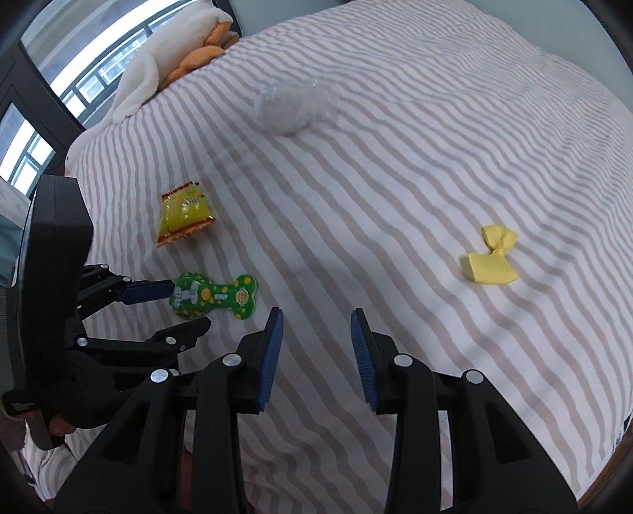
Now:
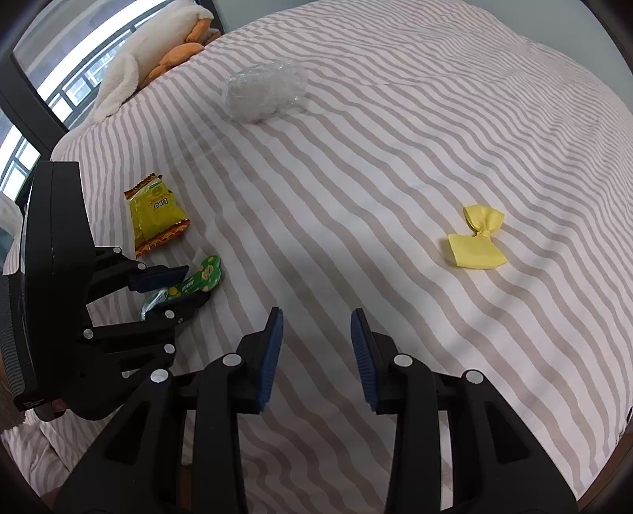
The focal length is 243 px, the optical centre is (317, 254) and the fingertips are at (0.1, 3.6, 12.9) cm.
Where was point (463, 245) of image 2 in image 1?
[481, 263]
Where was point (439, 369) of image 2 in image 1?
[448, 371]
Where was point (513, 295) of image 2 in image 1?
[522, 308]
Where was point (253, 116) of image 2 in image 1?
[285, 129]
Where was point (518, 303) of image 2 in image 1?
[526, 315]
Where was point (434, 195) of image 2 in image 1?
[456, 215]
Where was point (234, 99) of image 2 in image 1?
[267, 112]
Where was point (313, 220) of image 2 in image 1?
[348, 236]
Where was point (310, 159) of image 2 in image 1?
[343, 176]
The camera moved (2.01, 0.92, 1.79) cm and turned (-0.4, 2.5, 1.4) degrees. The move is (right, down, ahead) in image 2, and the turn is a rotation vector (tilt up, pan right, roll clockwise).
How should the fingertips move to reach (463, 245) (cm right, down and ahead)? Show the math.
Same point in image 1: (481, 263)
Lens distortion: too large to triangulate
Estimated depth ≈ 15.8 cm
Right of the camera ≈ 10.9 cm
Down from the camera ≈ -0.7 cm
Offset = (right, down, depth) - fingertips = (10.9, -0.7, 15.8) - (0.1, 3.6, 12.9) = (10.8, -4.3, 2.9) cm
Would the fingertips close on that exact spot? no
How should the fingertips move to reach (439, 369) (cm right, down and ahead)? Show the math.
Same point in image 1: (448, 371)
Lens distortion: too large to triangulate
Estimated depth ≈ 12.9 cm
Right of the camera ≈ 7.9 cm
Down from the camera ≈ 7.4 cm
Offset = (right, down, depth) - fingertips = (7.9, 7.4, 12.9) - (0.1, 3.6, 12.9) = (7.8, 3.8, 0.0) cm
Would the fingertips close on that exact spot? no
